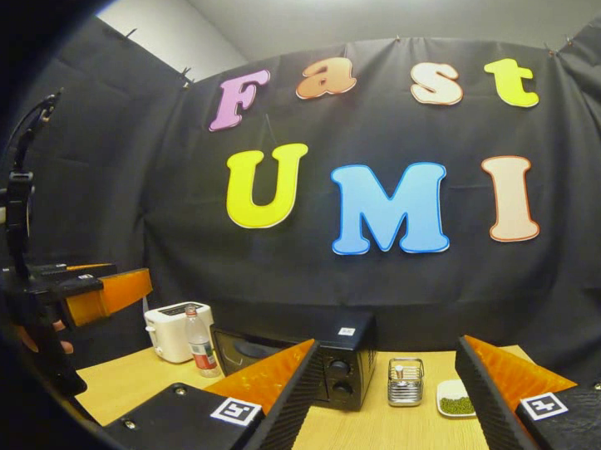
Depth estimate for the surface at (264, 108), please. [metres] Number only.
0.971
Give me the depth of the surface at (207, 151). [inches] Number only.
41.1
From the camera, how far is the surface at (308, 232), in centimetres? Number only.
80.8
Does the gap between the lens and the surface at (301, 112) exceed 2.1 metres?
no
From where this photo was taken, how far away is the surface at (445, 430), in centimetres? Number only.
27.7
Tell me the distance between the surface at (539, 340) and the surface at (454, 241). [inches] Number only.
18.2
